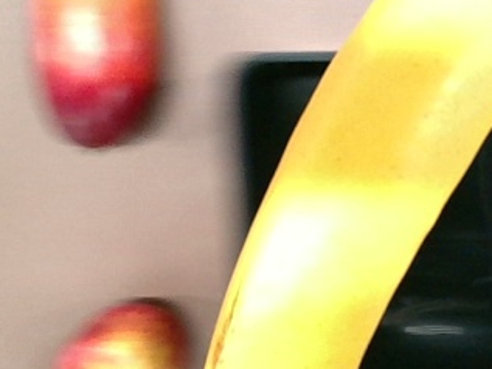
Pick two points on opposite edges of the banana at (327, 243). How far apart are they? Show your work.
True size: about 3.1 cm
Edge pixels: (257, 215), (402, 274)
Size in the image = sqrt((402 - 257)^2 + (274 - 215)^2) = 157 px
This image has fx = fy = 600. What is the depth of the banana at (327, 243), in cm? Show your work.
Distance from the camera = focal length * true size / size in the image = 600 * 3.1 / 157 = 11.8 cm
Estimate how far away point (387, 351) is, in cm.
40.6
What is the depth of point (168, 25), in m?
0.347
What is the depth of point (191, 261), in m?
0.398
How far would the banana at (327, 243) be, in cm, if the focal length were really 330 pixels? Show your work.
Distance from the camera = focal length * true size / size in the image = 330 * 3.1 / 157 = 6.5 cm
